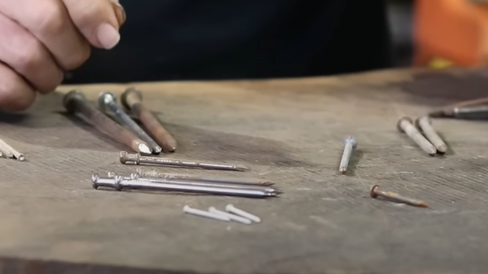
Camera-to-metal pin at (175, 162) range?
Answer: I'd say 40.3 inches.
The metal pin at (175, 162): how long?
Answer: That's around 3.8 inches.
